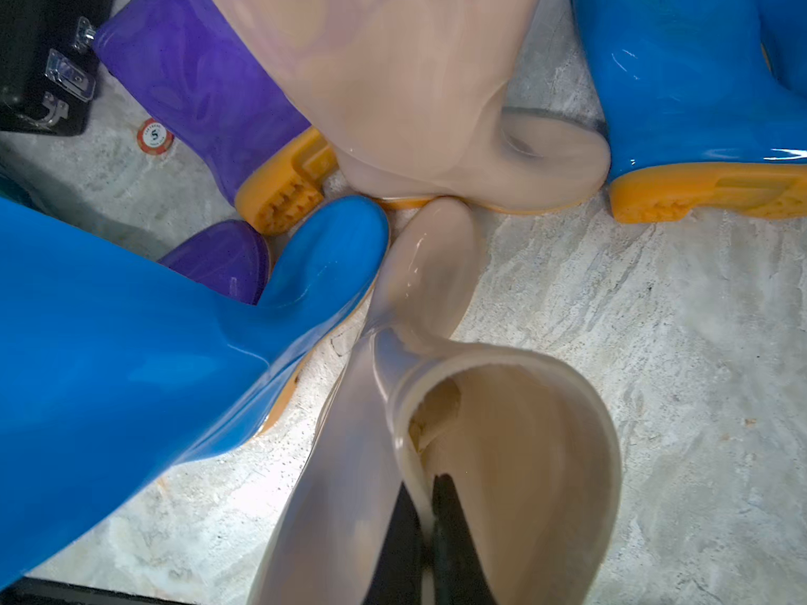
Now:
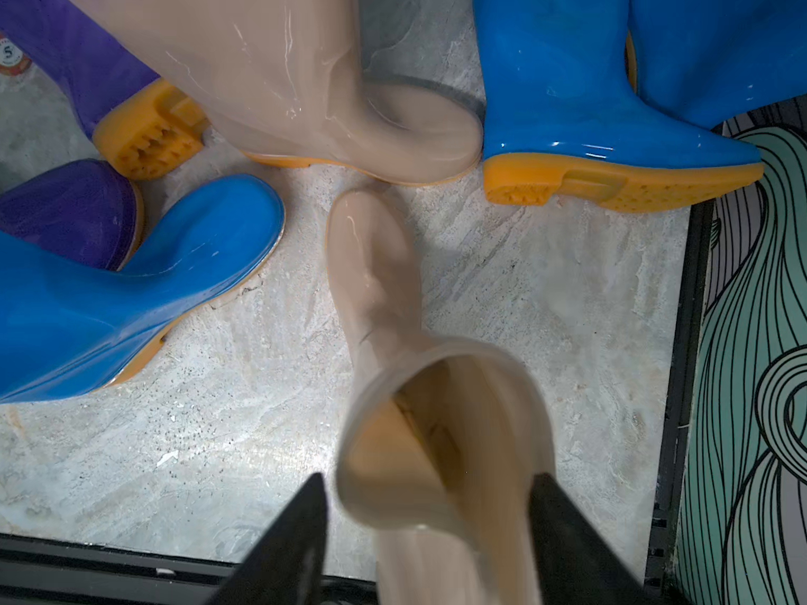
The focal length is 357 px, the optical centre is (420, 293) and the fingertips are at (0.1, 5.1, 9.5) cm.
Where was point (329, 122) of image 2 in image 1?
[466, 156]
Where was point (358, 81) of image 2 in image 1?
[500, 111]
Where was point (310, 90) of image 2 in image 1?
[459, 124]
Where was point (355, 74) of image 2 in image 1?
[500, 105]
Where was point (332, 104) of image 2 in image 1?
[475, 137]
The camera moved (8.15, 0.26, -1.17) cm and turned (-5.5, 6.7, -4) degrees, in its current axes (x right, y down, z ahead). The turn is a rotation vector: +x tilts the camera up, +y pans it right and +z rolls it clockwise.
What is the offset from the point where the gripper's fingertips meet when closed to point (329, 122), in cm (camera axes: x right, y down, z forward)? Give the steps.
Same point in image 1: (466, 156)
Lens distortion: small
With the camera's turn undone = (466, 156) rotated by (5.5, -6.7, 4) degrees = (436, 119)
Shift in x = 436 - 329 = 107 px
Pixels from centre = 436 - 420 = 16 px
Depth = (focal length * move right - pixels from centre * move ahead) / shift = (357 * 8.15 - 16 * (-1.17)) / 107 = (2909.55 - (-18.72)) / 107 = 2928.27 / 107 = 27.4 cm
Right of the camera: about -7.1 cm
Down from the camera: about -12.2 cm
Offset = (right, down, depth) - fingertips = (-7.1, -12.2, 27.4) - (0.1, 5.1, 9.5) = (-7.2, -17.3, 17.9) cm
Would closing now pinch that exact spot? no
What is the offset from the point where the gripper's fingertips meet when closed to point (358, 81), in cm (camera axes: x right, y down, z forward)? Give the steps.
Same point in image 1: (500, 111)
Lens distortion: small
With the camera's turn undone = (500, 111) rotated by (5.5, -6.7, 4) degrees = (474, 75)
Shift in x = 474 - 358 = 116 px
Pixels from centre = 474 - 420 = 54 px
Depth = (focal length * move right - pixels from centre * move ahead) / shift = (357 * 8.15 - 54 * (-1.17)) / 116 = (2909.55 - (-63.18)) / 116 = 2972.73 / 116 = 25.6 cm
Right of the camera: about -4.5 cm
Down from the camera: about -14.2 cm
Offset = (right, down, depth) - fingertips = (-4.5, -14.2, 25.6) - (0.1, 5.1, 9.5) = (-4.6, -19.3, 16.1) cm
Would closing now pinch that exact spot? no
